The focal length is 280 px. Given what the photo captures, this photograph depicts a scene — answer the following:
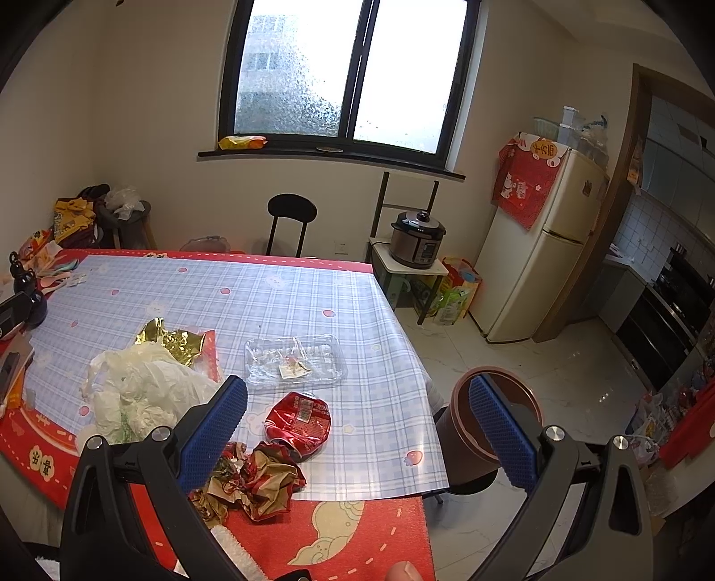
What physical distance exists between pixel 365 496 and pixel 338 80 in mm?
1712

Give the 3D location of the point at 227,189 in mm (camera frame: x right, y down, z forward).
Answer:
(-694, -582, 1287)

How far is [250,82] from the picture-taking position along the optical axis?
1.05m

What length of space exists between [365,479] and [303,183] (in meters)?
1.41

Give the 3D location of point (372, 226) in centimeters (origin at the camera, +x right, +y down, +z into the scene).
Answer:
(10.1, -43.7, 165.7)

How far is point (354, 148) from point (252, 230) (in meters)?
0.76

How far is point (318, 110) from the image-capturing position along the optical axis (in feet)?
4.14

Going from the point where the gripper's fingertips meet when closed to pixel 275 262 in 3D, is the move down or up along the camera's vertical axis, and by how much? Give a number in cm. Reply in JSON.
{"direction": "up", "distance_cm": 13.8}

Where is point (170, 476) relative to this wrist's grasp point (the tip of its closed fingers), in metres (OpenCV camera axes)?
(-0.049, 0.010, -0.082)

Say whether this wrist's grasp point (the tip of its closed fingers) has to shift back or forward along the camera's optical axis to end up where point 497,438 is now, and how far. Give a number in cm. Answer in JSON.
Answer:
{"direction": "back", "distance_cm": 4.6}

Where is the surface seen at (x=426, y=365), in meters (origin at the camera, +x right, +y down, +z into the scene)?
(0.395, 0.384, 1.487)

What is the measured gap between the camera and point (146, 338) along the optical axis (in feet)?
1.16

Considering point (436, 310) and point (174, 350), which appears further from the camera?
point (436, 310)

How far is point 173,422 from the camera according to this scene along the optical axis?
0.27m

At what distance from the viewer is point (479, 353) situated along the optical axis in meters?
1.62

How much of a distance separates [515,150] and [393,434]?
68.14 inches

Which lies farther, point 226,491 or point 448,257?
point 448,257

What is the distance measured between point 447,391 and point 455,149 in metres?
1.45

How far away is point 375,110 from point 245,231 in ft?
3.39

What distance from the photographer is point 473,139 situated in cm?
138.8

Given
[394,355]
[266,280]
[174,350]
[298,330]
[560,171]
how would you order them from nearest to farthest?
[174,350], [394,355], [298,330], [266,280], [560,171]

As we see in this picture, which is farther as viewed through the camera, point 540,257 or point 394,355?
point 540,257

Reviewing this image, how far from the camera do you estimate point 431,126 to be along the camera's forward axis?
1.45 metres

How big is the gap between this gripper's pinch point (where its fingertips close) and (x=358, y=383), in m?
0.38

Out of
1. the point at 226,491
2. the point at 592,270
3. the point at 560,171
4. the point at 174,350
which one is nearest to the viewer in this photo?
the point at 226,491

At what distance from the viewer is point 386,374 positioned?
0.49 m

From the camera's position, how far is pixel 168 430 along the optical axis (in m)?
0.07
